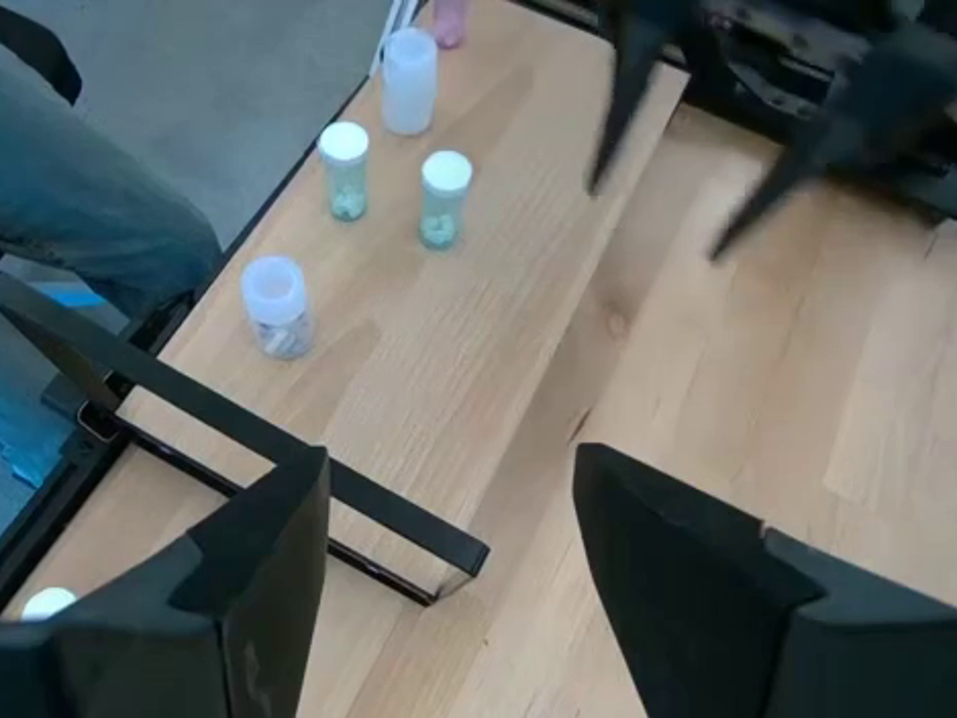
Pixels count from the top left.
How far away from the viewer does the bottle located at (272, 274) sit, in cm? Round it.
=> around 33cm
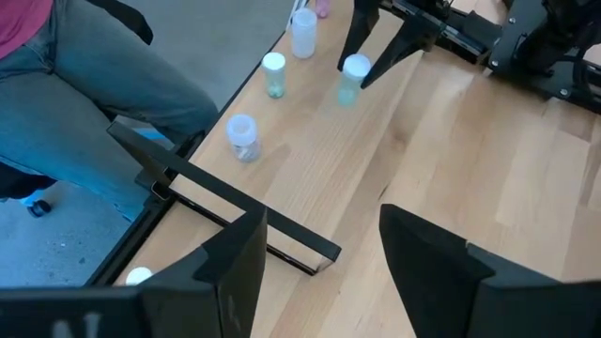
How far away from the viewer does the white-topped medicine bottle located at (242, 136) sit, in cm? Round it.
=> around 32cm
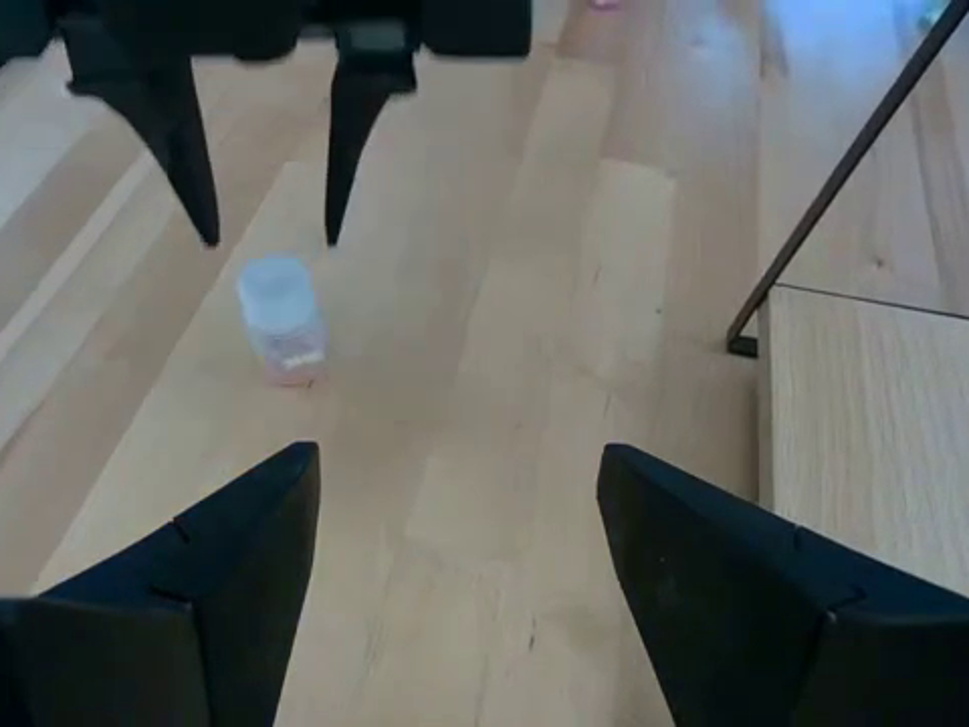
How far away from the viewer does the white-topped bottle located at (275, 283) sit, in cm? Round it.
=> around 29cm
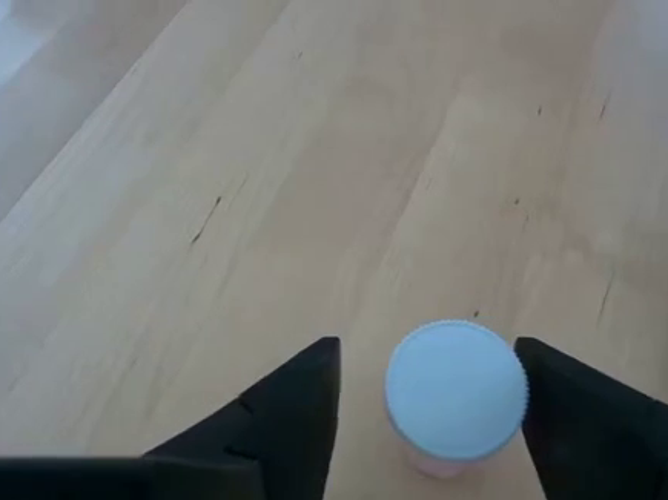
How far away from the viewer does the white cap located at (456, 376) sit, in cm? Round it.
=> around 10cm
